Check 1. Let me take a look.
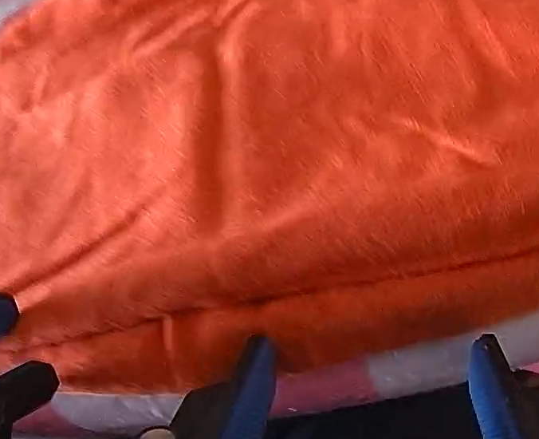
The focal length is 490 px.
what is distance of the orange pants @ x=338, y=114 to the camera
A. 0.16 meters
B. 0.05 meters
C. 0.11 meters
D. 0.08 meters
A
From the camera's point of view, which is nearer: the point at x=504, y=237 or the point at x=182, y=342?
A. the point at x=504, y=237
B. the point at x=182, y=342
A
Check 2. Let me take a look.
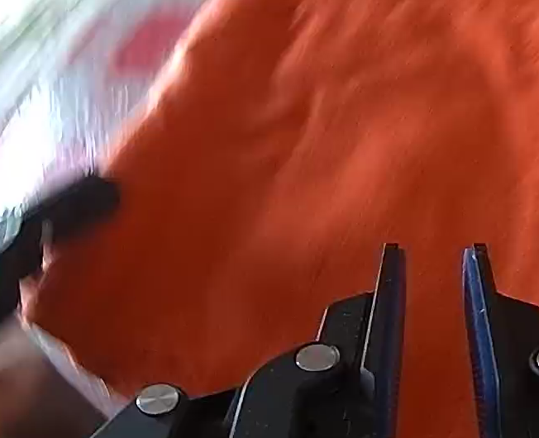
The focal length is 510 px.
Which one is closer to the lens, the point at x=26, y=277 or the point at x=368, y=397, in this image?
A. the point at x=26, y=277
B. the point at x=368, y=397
B
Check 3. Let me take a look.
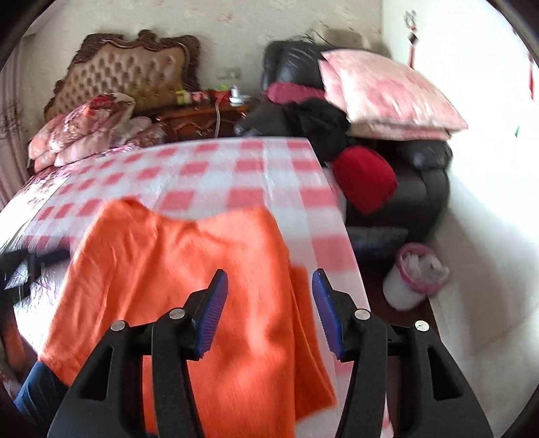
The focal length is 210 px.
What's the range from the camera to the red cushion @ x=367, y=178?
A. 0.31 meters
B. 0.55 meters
B
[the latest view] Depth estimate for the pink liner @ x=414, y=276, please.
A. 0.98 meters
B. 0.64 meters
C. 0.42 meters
B
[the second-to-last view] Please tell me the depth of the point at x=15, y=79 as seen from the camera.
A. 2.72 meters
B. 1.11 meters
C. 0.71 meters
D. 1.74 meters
C
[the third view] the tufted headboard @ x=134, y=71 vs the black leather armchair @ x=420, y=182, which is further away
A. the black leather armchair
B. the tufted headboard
B
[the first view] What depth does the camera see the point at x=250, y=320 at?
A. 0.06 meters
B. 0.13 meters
B
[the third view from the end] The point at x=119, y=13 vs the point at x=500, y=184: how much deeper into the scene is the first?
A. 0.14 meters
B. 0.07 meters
A
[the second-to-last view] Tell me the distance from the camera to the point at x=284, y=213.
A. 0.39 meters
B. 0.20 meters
B
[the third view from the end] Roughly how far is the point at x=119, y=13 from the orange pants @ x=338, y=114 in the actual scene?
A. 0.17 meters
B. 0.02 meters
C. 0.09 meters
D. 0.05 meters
A
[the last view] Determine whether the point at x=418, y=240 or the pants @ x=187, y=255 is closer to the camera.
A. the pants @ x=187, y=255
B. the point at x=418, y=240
A
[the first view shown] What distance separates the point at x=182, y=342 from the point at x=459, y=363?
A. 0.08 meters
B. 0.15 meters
A
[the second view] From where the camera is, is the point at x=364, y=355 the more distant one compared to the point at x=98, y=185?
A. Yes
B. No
B
